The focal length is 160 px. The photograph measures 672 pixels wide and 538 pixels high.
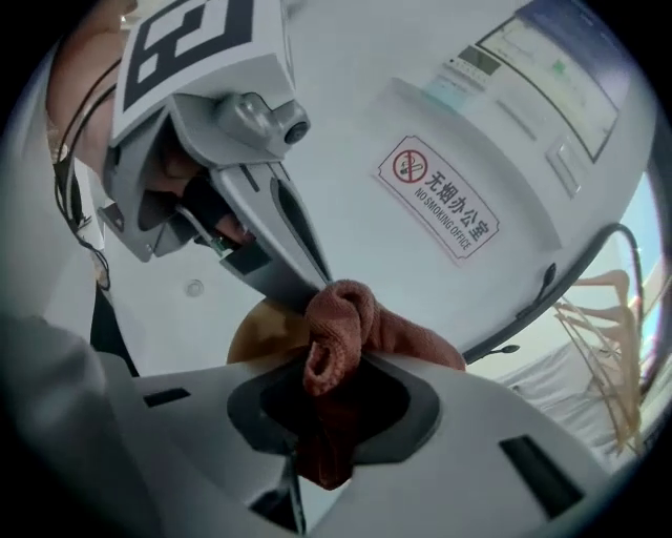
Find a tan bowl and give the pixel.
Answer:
(255,335)

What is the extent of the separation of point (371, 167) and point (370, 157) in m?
0.023

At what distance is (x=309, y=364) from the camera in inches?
3.21

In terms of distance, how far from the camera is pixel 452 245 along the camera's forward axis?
26.2 centimetres

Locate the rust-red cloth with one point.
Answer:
[344, 325]

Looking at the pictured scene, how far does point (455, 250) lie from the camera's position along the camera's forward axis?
0.261m

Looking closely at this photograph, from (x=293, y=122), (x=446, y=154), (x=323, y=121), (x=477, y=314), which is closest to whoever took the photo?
(x=293, y=122)

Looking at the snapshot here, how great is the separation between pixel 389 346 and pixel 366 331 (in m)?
0.018

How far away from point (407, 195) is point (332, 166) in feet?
0.584

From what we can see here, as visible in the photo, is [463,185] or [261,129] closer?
[261,129]

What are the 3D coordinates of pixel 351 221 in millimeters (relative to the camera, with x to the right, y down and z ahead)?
(34, -101, 344)

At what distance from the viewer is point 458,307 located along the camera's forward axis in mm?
270

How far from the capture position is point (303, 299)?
9.0 centimetres

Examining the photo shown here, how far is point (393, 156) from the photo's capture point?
26.4 centimetres

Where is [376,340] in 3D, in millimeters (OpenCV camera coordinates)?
(26, 48, 96)

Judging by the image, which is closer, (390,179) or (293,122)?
(293,122)

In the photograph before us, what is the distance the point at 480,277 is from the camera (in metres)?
0.241

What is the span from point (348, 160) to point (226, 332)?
0.577 m

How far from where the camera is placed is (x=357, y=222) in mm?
339
